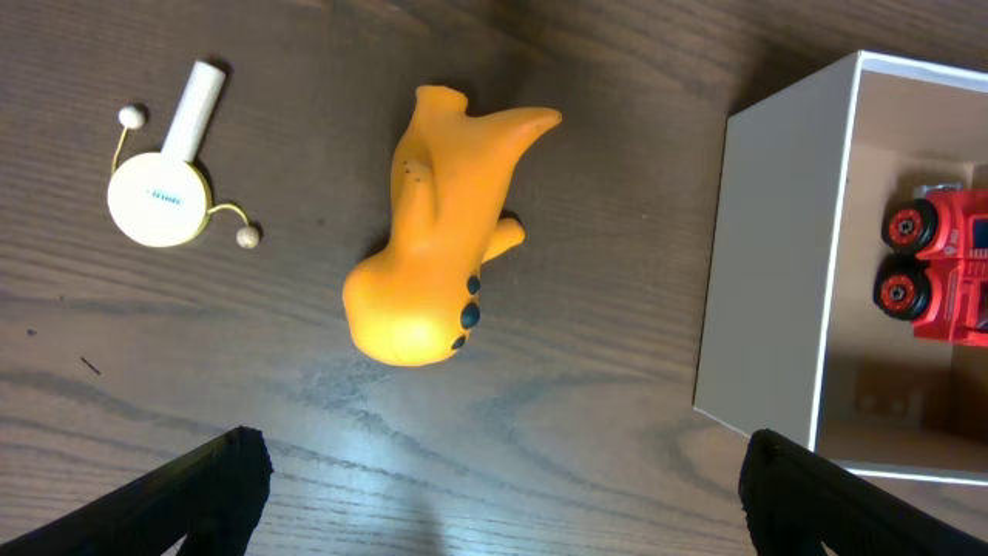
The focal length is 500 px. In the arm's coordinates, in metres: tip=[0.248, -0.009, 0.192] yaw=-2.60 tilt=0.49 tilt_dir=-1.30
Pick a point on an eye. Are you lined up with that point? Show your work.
Eye: at (471, 311)
Spot straight below the gripper: (451, 352)
Error right in the picture ≈ 0.009 m
Error up in the picture ≈ 0.020 m
Picture right, in the arm's axes = (cos(yaw), sin(yaw)) = (cos(-2.60), sin(-2.60)) = (-0.857, -0.516)
Picture up, in the arm's axes = (-sin(yaw), cos(yaw)) = (0.516, -0.857)
Move = error right * picture right + error up * picture up = 0.009 * (-0.857, -0.516) + 0.020 * (0.516, -0.857) = (0.003, -0.022) m
Target = tip + move = (0.248, -0.009) + (0.003, -0.022) = (0.251, -0.031) m
Length of the move = sqrt(0.003^2 + (-0.022)^2) = 0.022 m
Lined up (within 0.02 m)? 0.022 >= 0.02, so no
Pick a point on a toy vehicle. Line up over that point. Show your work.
Toy vehicle: at (931, 284)
Spot straight below the gripper: (451, 352)
Error right in the picture ≈ 0.286 m
Error up in the picture ≈ 0.036 m
Picture right, in the arm's axes = (cos(yaw), sin(yaw)) = (cos(-2.60), sin(-2.60)) = (-0.857, -0.516)
Picture up, in the arm's axes = (-sin(yaw), cos(yaw)) = (0.516, -0.857)
Move = error right * picture right + error up * picture up = 0.286 * (-0.857, -0.516) + 0.036 * (0.516, -0.857) = (-0.227, -0.178) m
Target = tip + move = (0.248, -0.009) + (-0.227, -0.178) = (0.021, -0.187) m
Length of the move = sqrt((-0.227)^2 + (-0.178)^2) = 0.288 m
Lined up before moving (within 0.02 m)? 0.288 >= 0.02, so no
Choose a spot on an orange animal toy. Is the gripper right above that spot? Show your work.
Orange animal toy: at (412, 286)
Spot straight below the gripper: (451, 352)
Error right in the picture ≈ -0.020 m
Error up in the picture ≈ 0.032 m
Picture right, in the arm's axes = (cos(yaw), sin(yaw)) = (cos(-2.60), sin(-2.60)) = (-0.857, -0.516)
Picture up, in the arm's axes = (-sin(yaw), cos(yaw)) = (0.516, -0.857)
Move = error right * picture right + error up * picture up = -0.020 * (-0.857, -0.516) + 0.032 * (0.516, -0.857) = (0.034, -0.017) m
Target = tip + move = (0.248, -0.009) + (0.034, -0.017) = (0.282, -0.026) m
Length of the move = sqrt(0.034^2 + (-0.017)^2) = 0.038 m
Lined up (within 0.02 m)? 0.038 >= 0.02, so no
